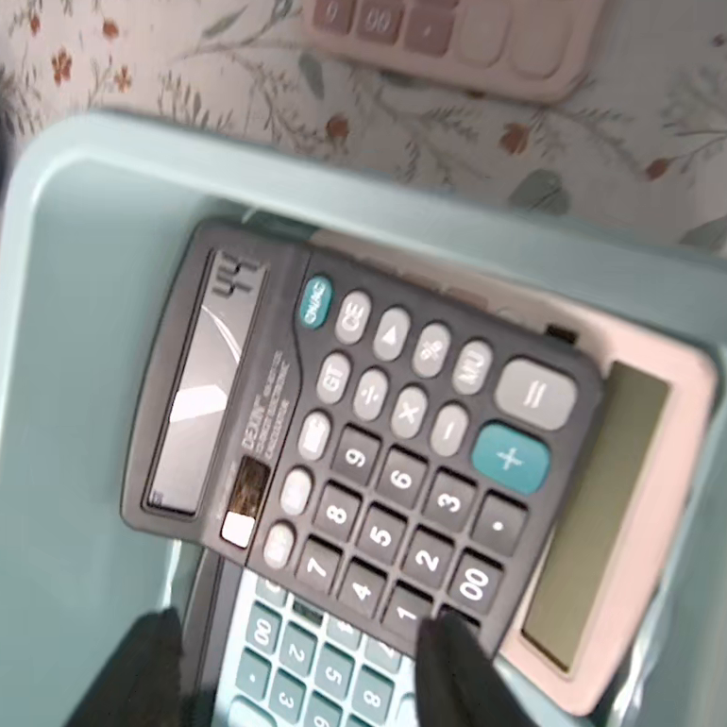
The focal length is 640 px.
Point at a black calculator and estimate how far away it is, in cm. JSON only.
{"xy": [360, 435], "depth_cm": 22.0}
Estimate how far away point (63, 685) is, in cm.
24.9
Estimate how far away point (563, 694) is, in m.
0.211
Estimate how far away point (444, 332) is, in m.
0.208
